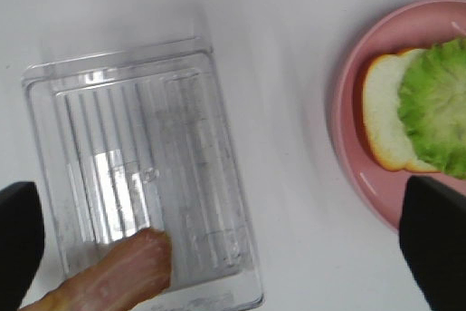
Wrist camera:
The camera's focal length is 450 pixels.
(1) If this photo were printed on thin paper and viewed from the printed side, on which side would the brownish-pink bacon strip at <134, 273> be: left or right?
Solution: left
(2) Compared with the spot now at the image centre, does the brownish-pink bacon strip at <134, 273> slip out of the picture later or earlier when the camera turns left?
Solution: later
